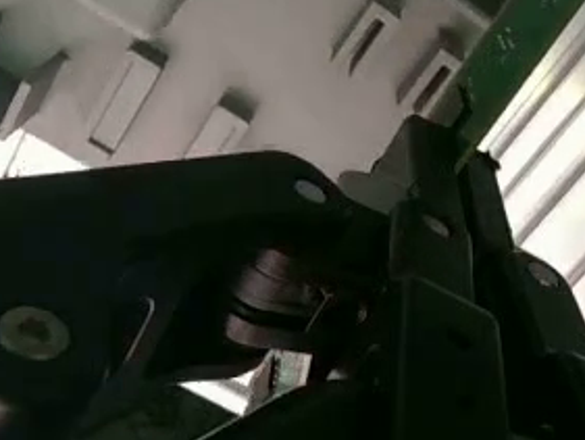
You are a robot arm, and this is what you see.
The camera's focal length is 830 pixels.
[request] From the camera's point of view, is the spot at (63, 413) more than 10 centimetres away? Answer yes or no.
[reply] no
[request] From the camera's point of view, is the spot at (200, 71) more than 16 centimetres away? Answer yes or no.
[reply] yes
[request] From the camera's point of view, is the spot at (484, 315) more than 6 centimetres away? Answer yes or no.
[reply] yes
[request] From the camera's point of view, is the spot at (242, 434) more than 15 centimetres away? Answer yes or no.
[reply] no
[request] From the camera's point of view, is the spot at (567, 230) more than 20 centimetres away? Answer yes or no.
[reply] yes
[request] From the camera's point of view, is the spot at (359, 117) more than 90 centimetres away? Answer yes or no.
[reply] no
